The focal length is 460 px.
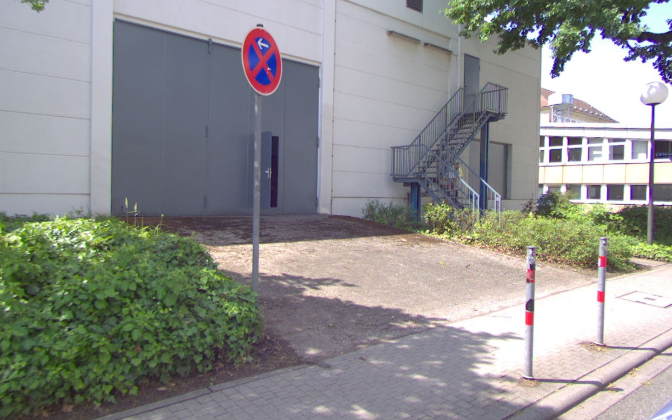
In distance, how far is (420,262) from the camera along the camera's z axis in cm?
788

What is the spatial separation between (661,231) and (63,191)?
14436 mm

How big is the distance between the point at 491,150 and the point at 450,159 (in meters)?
3.44

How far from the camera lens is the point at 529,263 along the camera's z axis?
8.70 metres

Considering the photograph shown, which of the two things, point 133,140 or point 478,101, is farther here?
point 478,101

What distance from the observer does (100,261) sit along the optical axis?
12.6ft

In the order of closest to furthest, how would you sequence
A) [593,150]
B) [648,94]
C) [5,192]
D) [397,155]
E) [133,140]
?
[5,192], [133,140], [648,94], [397,155], [593,150]

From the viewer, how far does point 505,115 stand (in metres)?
19.7

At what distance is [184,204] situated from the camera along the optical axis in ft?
35.0

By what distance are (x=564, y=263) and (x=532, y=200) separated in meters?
10.4

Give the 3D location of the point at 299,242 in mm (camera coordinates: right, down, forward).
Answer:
(-674, 571, 8369)

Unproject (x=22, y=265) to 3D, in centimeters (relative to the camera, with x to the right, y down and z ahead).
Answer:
(-231, 40, 320)

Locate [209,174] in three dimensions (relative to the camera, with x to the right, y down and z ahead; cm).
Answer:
(-311, -83, 1109)

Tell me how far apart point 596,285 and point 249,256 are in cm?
528

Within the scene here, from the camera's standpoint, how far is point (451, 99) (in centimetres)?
1733

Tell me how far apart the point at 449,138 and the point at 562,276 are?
30.2 ft

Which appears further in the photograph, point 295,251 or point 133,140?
point 133,140

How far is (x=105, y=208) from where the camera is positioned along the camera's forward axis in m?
9.31

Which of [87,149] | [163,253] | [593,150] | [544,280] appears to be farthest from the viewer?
[593,150]

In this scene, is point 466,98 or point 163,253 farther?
point 466,98

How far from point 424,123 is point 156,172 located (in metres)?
9.81

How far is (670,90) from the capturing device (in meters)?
11.4

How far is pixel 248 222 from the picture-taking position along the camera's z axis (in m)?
9.98
